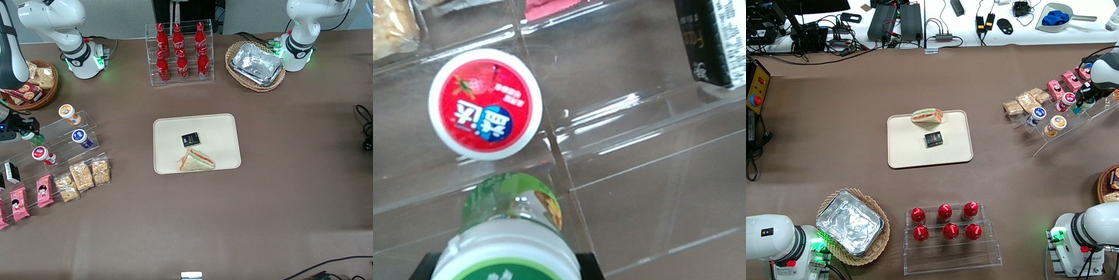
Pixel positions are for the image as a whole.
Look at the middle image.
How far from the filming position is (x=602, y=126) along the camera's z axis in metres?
0.364

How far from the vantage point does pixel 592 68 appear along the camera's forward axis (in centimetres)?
35.4

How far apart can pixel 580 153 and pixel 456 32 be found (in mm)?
157

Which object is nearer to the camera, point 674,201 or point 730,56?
point 730,56

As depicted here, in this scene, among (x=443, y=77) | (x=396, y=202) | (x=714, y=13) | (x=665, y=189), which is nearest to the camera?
(x=443, y=77)

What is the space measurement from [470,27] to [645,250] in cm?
27.3

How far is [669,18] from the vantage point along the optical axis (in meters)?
0.352

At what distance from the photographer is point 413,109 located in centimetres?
34.3

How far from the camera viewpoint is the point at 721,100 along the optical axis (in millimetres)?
231

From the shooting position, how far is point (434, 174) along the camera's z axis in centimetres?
35.5

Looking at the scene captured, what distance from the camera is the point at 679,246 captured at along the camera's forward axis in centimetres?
39.7

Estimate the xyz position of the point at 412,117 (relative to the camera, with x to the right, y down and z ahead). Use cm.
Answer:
(-13.4, -2.1, 34.4)

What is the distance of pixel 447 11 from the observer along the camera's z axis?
12.84 inches

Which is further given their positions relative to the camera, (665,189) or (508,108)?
(665,189)

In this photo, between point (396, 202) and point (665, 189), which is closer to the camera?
point (396, 202)

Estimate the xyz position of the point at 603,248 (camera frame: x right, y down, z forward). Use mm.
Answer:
(43, 108, 389)

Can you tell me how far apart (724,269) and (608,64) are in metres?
0.243

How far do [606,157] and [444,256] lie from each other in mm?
261

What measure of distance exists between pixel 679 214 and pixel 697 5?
0.226m

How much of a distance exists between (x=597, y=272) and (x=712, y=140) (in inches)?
11.23

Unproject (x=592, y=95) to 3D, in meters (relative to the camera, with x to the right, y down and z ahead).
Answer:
(0.030, -0.041, 0.359)

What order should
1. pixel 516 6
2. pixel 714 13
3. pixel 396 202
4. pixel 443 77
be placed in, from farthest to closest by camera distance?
pixel 396 202, pixel 516 6, pixel 714 13, pixel 443 77

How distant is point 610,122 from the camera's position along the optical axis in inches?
14.34
